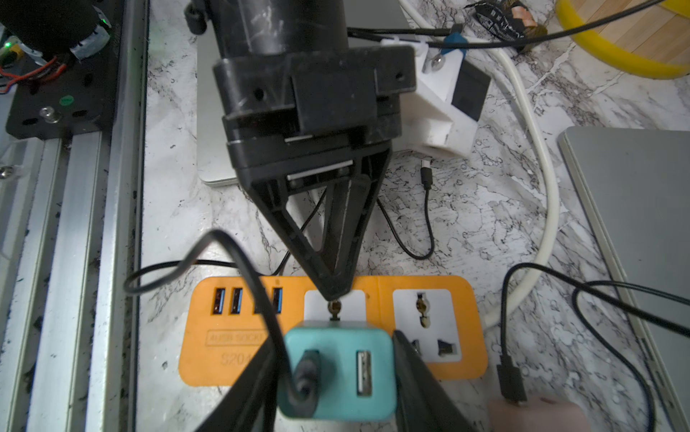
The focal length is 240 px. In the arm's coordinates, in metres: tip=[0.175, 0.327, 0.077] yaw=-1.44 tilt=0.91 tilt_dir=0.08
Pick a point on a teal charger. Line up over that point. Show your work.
Teal charger: pixel (336, 369)
Where the gripper would land: (339, 349)
Error right in the image: about -0.002 m
Error up in the image: about -0.006 m
Image right, in the arm's axes = (cos(yaw), sin(yaw)) = (cos(-1.44), sin(-1.44)) = (0.130, -0.991)
Image up, in the arm's axes = (-sin(yaw), cos(yaw)) = (0.991, 0.130)
Move = error right * image right + error up * image up = -0.002 * (0.130, -0.991) + (-0.006) * (0.991, 0.130) = (-0.006, 0.001) m
Goal = tip + move = (0.175, 0.327) + (-0.006, 0.001) = (0.169, 0.328) m
Length of the move = sqrt((-0.006)^2 + 0.001^2) = 0.006 m
Lined up already (within 0.02 m)? 0.006 < 0.02, so yes
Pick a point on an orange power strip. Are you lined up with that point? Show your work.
Orange power strip: pixel (194, 337)
Where the gripper would land: (339, 349)
Error right in the image: about -0.071 m
Error up in the image: about 0.002 m
Image right, in the arm's axes = (cos(yaw), sin(yaw)) = (cos(-1.44), sin(-1.44)) = (0.130, -0.991)
Image up, in the arm's axes = (-sin(yaw), cos(yaw)) = (0.991, 0.130)
Move = error right * image right + error up * image up = -0.071 * (0.130, -0.991) + 0.002 * (0.991, 0.130) = (-0.007, 0.071) m
Goal = tip + move = (0.175, 0.327) + (-0.007, 0.071) = (0.168, 0.398) m
Length of the move = sqrt((-0.007)^2 + 0.071^2) = 0.071 m
Lined up (within 0.02 m)? 0.071 >= 0.02, so no
